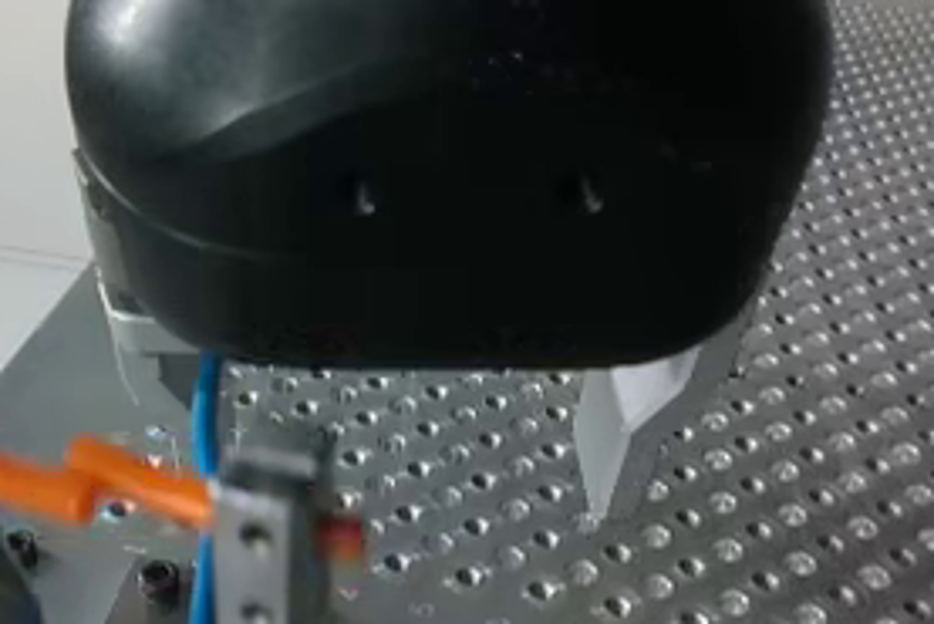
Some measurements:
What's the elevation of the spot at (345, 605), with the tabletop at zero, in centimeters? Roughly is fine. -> 0 cm
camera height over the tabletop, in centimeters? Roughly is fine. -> 21 cm
